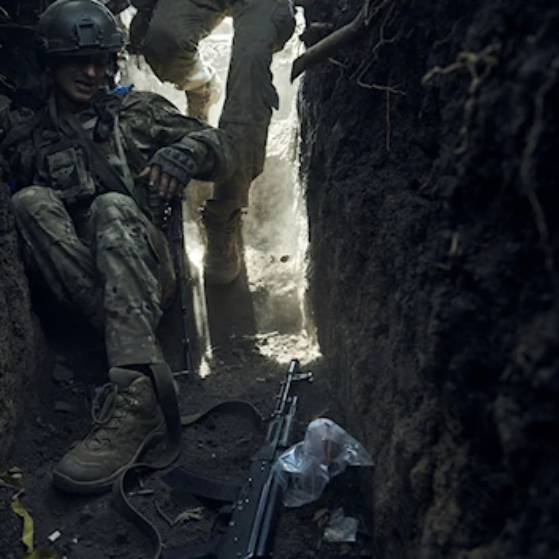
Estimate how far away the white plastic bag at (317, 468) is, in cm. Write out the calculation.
Edges: (283, 503), (367, 451)
Physical span: about 30.6 cm
Apparent span = sqrt((367 - 283)^2 + (503 - 451)^2) = 99 px
Focal length: about 720 px
Depth = focal length * physical span / apparent span = 720 * 30.6 / 99 = 222.5 cm
